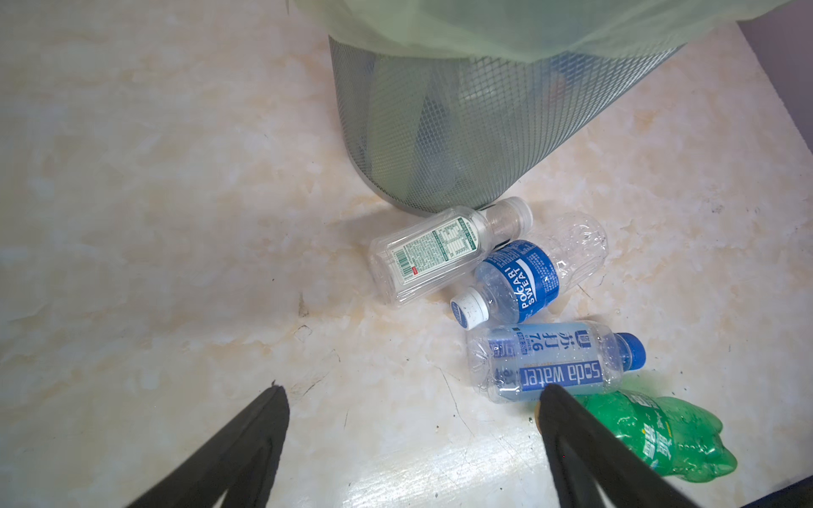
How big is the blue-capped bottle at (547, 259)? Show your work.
Real size ≈ 16.3 cm
Endpoints: (458, 320), (600, 225)
Size in the image = √((600 − 458)² + (320 − 225)²) = 171 px
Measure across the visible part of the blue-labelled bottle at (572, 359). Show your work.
Real size ≈ 16.3 cm
Endpoints: (468, 365), (645, 356)
Size in the image = √((645 − 468)² + (365 − 356)²) = 177 px
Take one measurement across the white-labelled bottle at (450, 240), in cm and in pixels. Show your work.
Real size ≈ 5.4 cm
Endpoints: (439, 213), (464, 274)
Size in the image = √((464 − 439)² + (274 − 213)²) = 66 px
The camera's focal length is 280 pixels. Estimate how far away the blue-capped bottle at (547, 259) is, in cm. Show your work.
Distance from the camera = focal length × real size ÷ size in the image = 280 × 16.3 ÷ 171 = 26.7 cm
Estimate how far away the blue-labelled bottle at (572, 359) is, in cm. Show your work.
Distance from the camera = focal length × real size ÷ size in the image = 280 × 16.3 ÷ 177 = 25.8 cm
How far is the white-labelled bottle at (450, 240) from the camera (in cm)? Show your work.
Distance from the camera = focal length × real size ÷ size in the image = 280 × 5.4 ÷ 66 = 22.9 cm
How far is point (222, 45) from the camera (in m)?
0.32
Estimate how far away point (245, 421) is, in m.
0.07
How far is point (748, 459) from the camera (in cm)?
29.9
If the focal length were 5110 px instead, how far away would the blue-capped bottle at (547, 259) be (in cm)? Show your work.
Distance from the camera = focal length × real size ÷ size in the image = 5110 × 16.3 ÷ 171 = 487.1 cm
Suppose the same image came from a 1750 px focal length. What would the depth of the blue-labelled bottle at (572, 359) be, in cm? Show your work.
Distance from the camera = focal length × real size ÷ size in the image = 1750 × 16.3 ÷ 177 = 161.2 cm
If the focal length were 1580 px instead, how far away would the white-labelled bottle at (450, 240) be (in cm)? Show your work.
Distance from the camera = focal length × real size ÷ size in the image = 1580 × 5.4 ÷ 66 = 129.3 cm
